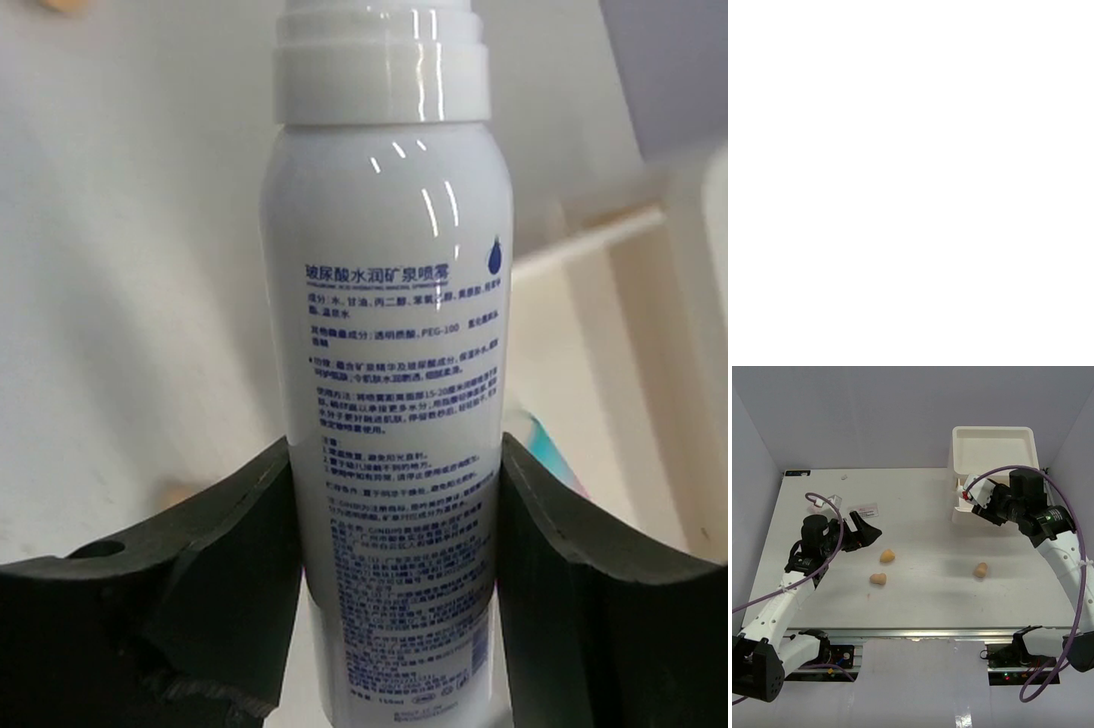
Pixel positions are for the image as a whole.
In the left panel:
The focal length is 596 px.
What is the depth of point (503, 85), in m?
0.495
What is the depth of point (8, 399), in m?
0.337
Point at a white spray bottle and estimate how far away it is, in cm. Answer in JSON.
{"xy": [390, 304], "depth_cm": 8.7}
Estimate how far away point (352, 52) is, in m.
0.081
